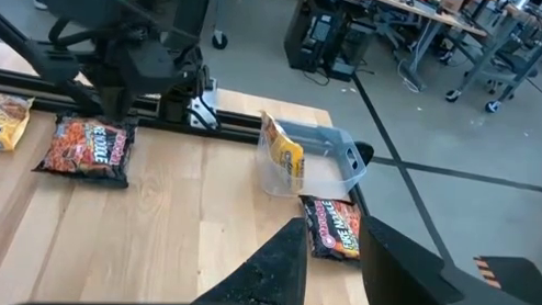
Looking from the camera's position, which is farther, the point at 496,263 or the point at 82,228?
the point at 496,263

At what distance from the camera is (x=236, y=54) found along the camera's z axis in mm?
2875

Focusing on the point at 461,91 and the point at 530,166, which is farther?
the point at 461,91

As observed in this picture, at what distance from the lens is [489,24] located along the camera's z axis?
10.910 feet

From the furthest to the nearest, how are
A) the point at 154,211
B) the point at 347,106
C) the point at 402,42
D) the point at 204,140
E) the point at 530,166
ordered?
the point at 402,42
the point at 530,166
the point at 347,106
the point at 204,140
the point at 154,211

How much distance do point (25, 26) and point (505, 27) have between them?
12.405 ft

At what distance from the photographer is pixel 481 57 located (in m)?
3.401

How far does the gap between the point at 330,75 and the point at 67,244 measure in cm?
286.2

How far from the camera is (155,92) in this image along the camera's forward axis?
398mm

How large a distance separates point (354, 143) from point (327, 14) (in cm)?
224.6

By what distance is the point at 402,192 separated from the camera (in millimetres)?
2197

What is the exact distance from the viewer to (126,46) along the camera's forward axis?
377 millimetres

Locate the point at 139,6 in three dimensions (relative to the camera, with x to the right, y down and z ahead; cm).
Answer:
(-12.7, -14.3, 36.2)

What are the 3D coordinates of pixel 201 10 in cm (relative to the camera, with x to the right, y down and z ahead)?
(-11.1, -23.0, 59.3)

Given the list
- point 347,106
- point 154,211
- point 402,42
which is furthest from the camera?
point 402,42

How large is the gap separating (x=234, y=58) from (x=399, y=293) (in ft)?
9.345

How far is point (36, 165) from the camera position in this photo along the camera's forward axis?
562 mm

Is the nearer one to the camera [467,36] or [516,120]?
[516,120]

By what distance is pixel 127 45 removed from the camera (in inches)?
14.86

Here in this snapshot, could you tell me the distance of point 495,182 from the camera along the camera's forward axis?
265.1 cm

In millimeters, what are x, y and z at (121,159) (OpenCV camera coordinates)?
(-241, 12, 591)

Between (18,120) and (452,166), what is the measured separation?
2.734 metres

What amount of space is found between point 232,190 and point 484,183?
259.7 centimetres
